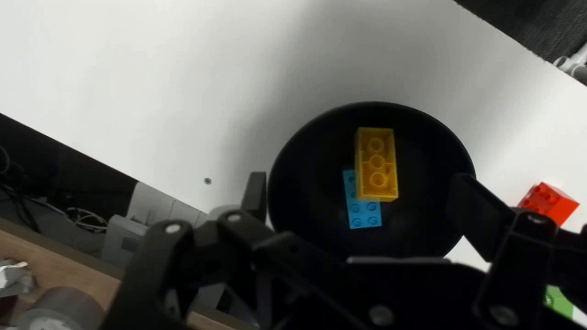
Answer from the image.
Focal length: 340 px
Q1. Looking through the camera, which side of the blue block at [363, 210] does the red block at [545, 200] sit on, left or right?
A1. right

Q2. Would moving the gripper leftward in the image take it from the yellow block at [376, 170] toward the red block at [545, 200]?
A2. no

